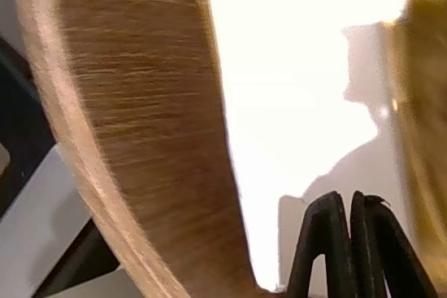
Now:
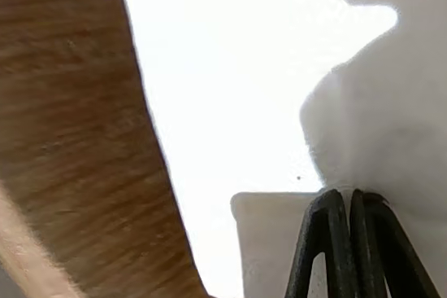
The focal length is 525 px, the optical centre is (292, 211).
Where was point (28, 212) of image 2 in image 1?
[143, 228]
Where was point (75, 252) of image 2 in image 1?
[172, 256]
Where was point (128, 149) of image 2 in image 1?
[197, 193]
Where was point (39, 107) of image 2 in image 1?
[146, 161]
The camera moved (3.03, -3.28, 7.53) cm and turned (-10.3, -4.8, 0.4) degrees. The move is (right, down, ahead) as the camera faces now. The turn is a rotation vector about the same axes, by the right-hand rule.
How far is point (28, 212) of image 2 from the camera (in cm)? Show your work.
Match in image 1: (143, 228)
Lens distortion: small
With the camera's turn undone = (143, 228) rotated by (10.3, 4.8, -0.4) degrees = (188, 134)
Parallax in x = 188 - 28 = 160 px
Pixels from centre = 188 - 292 = -104 px
Depth = (focal length * move right - pixels from centre * move ahead) / parallax = (525 * 3.03 - (-104) * 7.53) / 160 = (1590.75 - (-783.12)) / 160 = 2373.87 / 160 = 14.8 cm
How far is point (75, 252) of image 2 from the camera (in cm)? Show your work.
Match in image 1: (172, 256)
Lens distortion: small
With the camera's turn undone = (172, 256) rotated by (10.3, 4.8, -0.4) degrees = (218, 162)
Parallax in x = 218 - 75 = 143 px
Pixels from centre = 218 - 292 = -74 px
Depth = (focal length * move right - pixels from centre * move ahead) / parallax = (525 * 3.03 - (-74) * 7.53) / 143 = (1590.75 - (-557.22)) / 143 = 2147.97 / 143 = 15.0 cm
